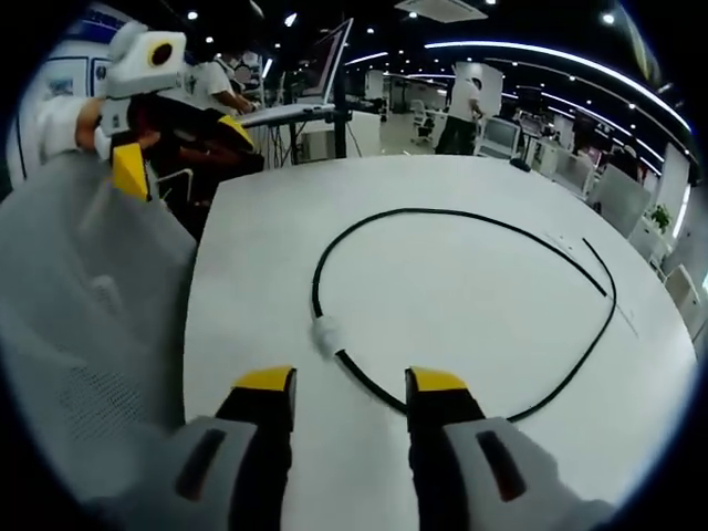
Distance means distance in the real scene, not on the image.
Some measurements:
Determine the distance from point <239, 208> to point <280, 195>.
3.2 inches
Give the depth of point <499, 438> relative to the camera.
1.8 inches
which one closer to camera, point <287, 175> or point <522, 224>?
point <522, 224>
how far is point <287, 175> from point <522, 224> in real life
19.8 inches
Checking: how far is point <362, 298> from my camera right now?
8.8 inches
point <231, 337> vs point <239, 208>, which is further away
point <239, 208>
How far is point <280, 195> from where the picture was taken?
15.9 inches
